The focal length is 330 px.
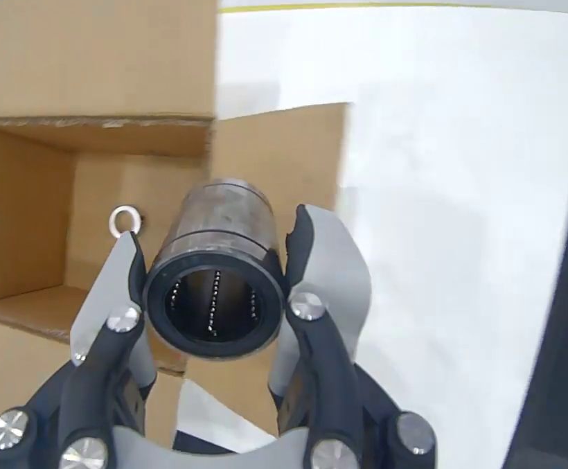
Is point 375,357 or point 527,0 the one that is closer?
point 375,357

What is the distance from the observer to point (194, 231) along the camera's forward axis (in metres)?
0.11

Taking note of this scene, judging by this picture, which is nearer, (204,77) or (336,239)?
(336,239)

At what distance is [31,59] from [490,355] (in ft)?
1.93

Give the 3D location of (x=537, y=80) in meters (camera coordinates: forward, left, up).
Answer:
(0.388, -0.278, 0.170)

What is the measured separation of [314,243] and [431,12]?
429 mm

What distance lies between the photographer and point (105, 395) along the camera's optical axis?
65mm

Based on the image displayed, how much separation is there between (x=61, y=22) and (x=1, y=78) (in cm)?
10.0

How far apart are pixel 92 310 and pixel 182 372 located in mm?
240

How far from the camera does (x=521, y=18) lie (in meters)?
0.39

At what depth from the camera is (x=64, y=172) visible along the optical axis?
0.45m

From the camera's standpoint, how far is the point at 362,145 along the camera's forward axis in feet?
1.37

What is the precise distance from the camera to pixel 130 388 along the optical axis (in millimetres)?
78

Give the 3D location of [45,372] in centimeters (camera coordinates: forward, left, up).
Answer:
(29.9, 24.6, -14.4)

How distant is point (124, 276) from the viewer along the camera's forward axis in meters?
0.10

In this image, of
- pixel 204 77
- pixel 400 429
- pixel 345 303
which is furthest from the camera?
pixel 204 77

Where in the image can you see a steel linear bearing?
(215,272)

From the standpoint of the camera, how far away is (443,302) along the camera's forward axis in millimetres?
410
